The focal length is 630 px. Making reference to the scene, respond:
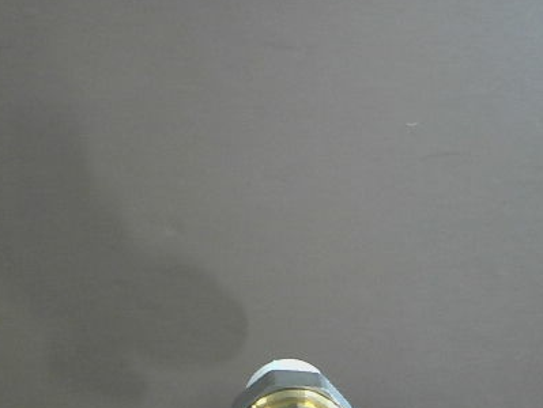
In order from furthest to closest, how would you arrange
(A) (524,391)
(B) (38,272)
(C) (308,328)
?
(A) (524,391), (C) (308,328), (B) (38,272)

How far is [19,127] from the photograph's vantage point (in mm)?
246

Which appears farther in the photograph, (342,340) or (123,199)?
(342,340)

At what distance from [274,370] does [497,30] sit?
17.5 centimetres

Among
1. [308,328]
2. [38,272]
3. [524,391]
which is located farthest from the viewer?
[524,391]

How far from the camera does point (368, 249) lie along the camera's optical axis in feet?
0.913

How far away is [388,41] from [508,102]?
6.2 centimetres

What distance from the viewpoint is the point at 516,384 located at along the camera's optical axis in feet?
0.980

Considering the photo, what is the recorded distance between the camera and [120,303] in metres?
0.261

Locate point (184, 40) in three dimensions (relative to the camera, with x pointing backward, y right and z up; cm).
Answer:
(-25.3, -3.5, 6.6)

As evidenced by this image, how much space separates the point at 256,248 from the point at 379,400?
0.089 meters

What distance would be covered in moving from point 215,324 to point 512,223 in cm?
14.0

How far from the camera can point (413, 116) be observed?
0.274m

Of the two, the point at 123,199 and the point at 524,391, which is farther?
the point at 524,391

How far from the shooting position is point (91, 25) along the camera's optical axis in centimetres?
24.6

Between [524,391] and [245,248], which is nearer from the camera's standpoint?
[245,248]

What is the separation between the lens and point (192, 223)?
26.3 centimetres

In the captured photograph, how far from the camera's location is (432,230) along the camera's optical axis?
28.2cm

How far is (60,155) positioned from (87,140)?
1.2 cm

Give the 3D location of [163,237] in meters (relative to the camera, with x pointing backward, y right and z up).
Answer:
(-0.261, -0.044, -0.014)

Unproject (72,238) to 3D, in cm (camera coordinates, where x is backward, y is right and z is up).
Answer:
(-25.5, -8.0, -1.4)

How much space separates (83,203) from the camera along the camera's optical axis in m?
0.254

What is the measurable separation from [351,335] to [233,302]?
0.055 m
